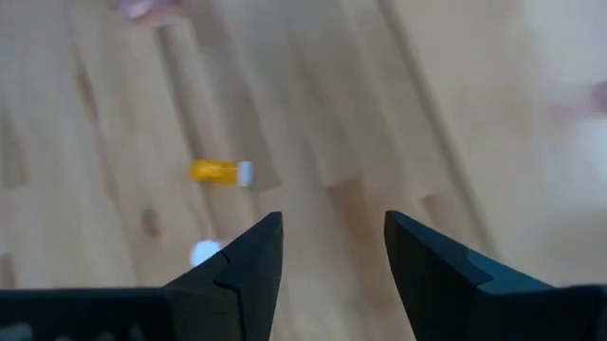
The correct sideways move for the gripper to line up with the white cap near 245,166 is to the left.
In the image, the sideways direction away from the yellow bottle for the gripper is right.
